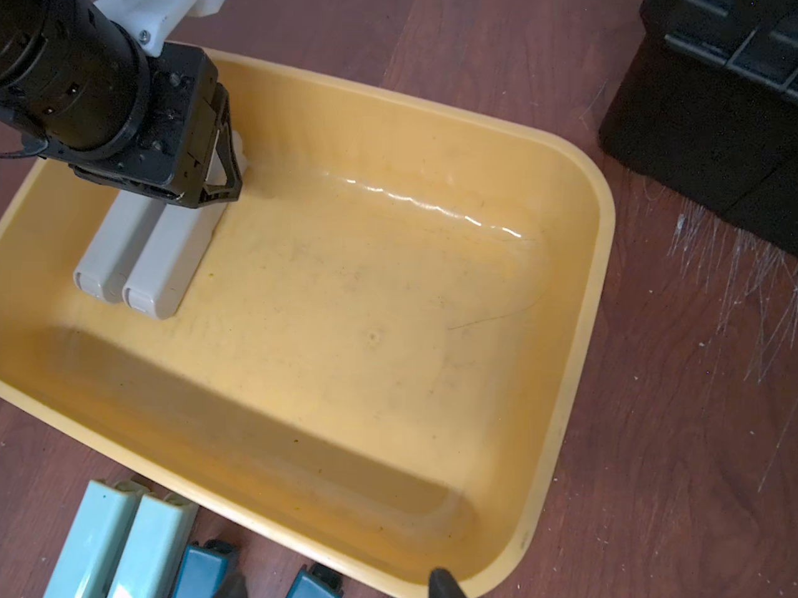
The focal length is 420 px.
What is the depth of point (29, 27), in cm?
16.1
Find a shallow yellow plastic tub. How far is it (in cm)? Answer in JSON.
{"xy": [347, 397], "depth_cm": 28.5}
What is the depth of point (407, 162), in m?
0.296
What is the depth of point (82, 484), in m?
0.289
